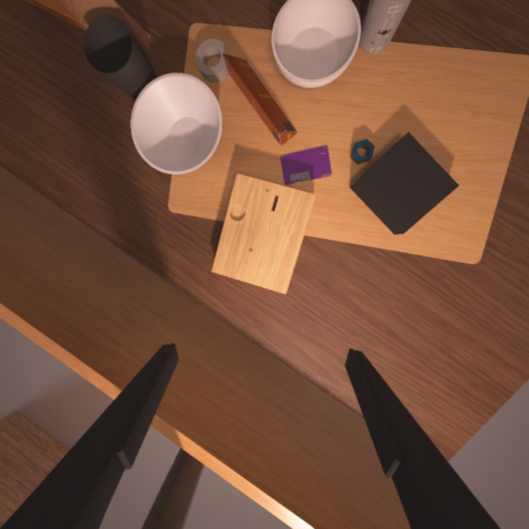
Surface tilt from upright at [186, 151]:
90°
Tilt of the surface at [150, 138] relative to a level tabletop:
47°
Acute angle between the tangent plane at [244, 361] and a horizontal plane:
90°
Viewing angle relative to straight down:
8°
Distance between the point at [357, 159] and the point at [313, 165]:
7 cm
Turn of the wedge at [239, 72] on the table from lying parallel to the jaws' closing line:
52°
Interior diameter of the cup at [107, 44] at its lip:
8 cm
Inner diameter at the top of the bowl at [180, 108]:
15 cm
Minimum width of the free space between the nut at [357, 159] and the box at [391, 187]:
1 cm
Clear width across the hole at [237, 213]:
3 cm
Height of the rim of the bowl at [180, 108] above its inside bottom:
4 cm
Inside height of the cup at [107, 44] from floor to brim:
8 cm
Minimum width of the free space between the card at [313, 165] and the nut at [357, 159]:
3 cm
